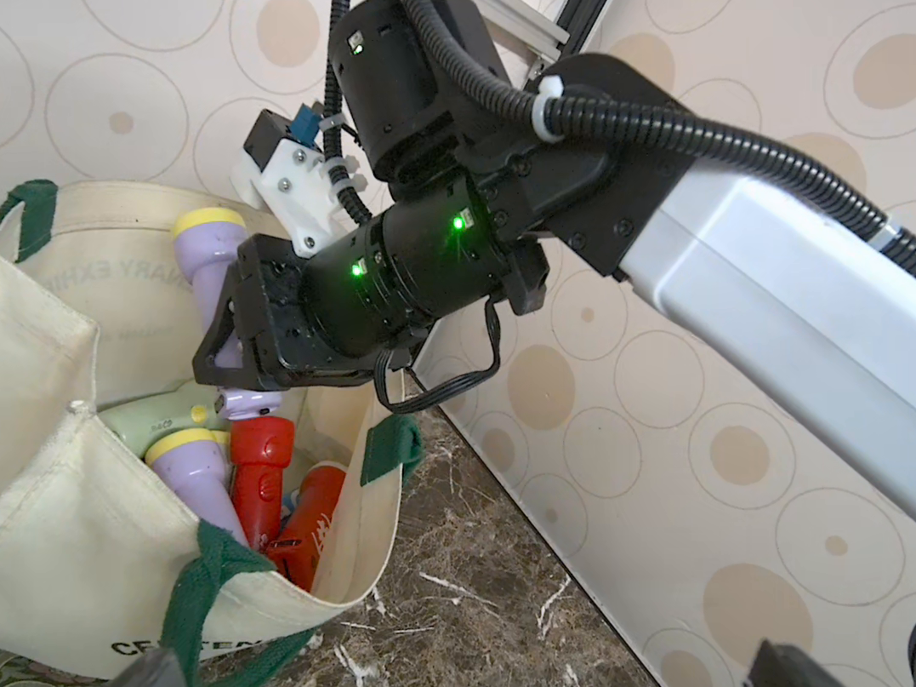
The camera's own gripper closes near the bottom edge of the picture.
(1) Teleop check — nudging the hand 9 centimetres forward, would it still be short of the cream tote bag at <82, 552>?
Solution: Yes
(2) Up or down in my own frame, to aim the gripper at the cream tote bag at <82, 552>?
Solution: For pointing at the cream tote bag at <82, 552>, the required vertical shift in gripper coordinates is down.
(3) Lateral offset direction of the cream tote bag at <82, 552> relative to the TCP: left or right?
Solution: The side of the gripper that the cream tote bag at <82, 552> is on is the left.
